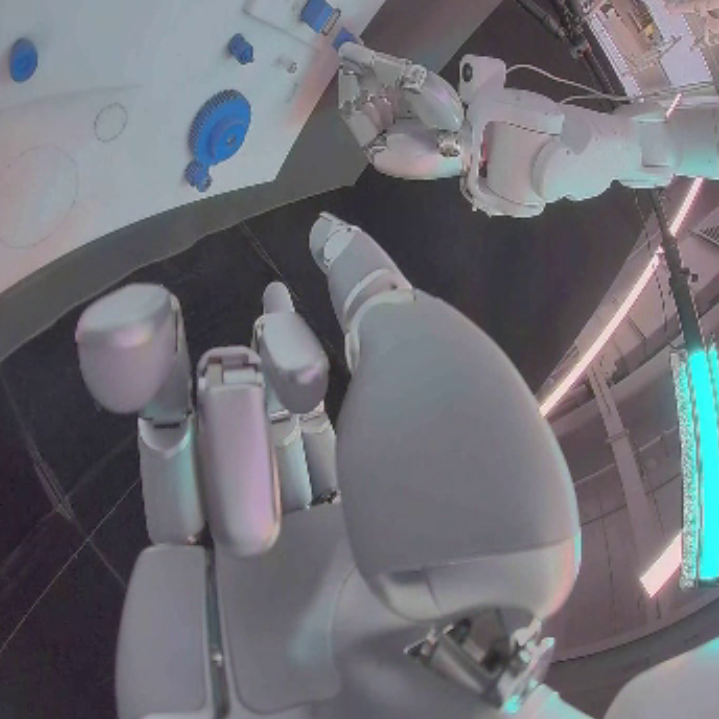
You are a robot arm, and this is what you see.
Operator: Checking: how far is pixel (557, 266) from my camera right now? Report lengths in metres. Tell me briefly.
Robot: 0.855 m or so.
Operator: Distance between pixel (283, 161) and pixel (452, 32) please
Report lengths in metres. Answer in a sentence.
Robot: It's about 0.415 m.
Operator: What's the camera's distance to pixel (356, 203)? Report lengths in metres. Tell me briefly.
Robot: Roughly 0.853 m from the viewpoint.
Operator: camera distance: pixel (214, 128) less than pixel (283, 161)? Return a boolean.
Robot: True
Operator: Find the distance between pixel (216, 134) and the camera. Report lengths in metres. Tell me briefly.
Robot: Looks like 0.187 m.
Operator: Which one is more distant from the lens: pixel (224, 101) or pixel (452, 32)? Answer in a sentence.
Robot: Pixel (452, 32) is further away.
